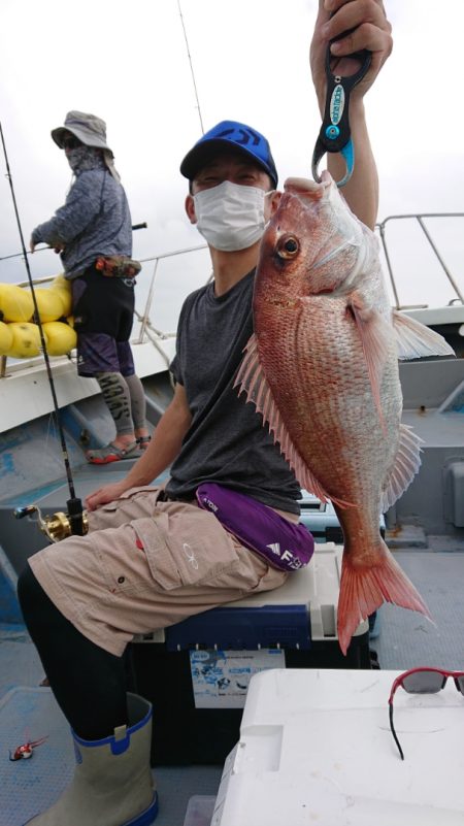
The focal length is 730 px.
Tell me the distance from the viewpoint to the blue baseball cap. Use feet. No need to be exact. Answer in a sentence.
Answer:
From the look of it, the blue baseball cap is 5 feet from the camera.
I'm curious how long the person wearing bucket hat near 89,273 is. Use feet. No need to be exact. Answer in a sentence.
Answer:
Measured along its longest side, the person wearing bucket hat near 89,273 is about 5 feet.
i wonder if the fishing reel is wider than 0.23 feet
(Y/N)
Answer:
Y
